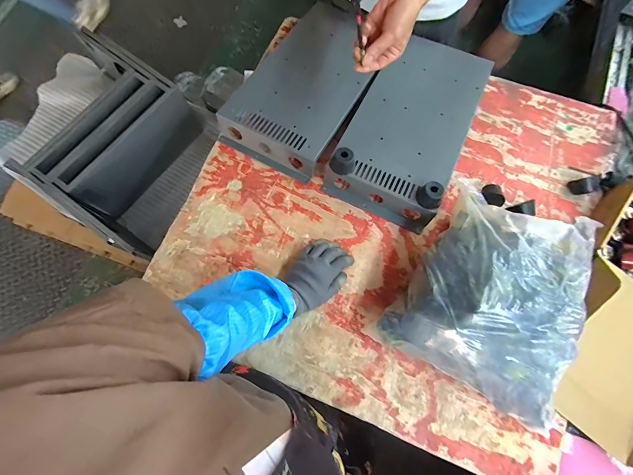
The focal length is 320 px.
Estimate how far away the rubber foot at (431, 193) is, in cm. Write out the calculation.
Edges: (415, 195), (443, 195)
Actual size ~ 5.2 cm
Size in the image = 443 - 415 = 28 px
Distance from the camera = focal length * actual size / size in the image = 320 * 5.2 / 28 = 59.4 cm
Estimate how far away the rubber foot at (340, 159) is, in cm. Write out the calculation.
Edges: (342, 147), (342, 175)
Actual size ~ 5.4 cm
Size in the image = 175 - 147 = 28 px
Distance from the camera = focal length * actual size / size in the image = 320 * 5.4 / 28 = 61.7 cm
